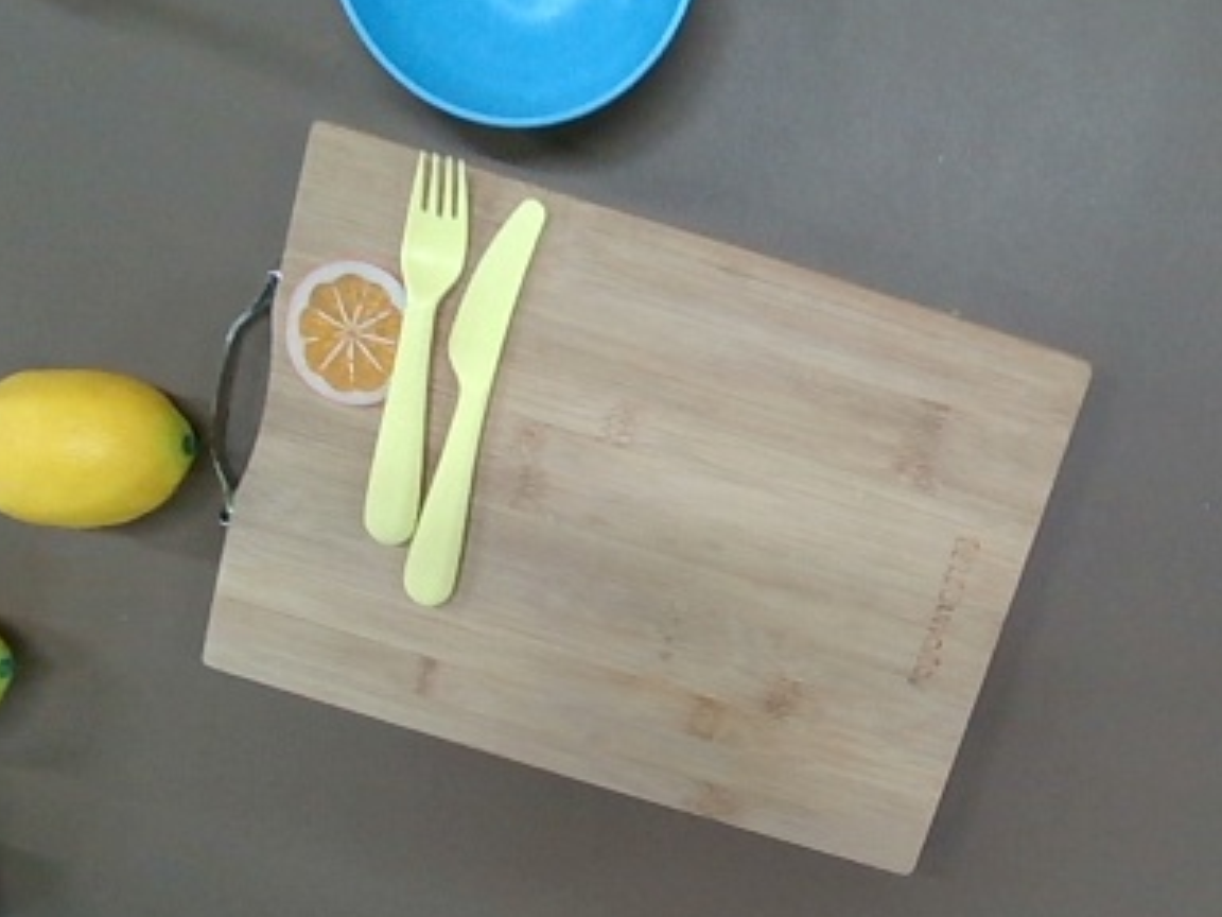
Operator: The orange at (342, 323) sits toward which compass direction, east or west, if this photo was taken with the camera level and looking south?
Robot: east
Operator: Would lifting the orange at (342, 323) straight up in the picture leave it on the left side of the image?
Robot: yes
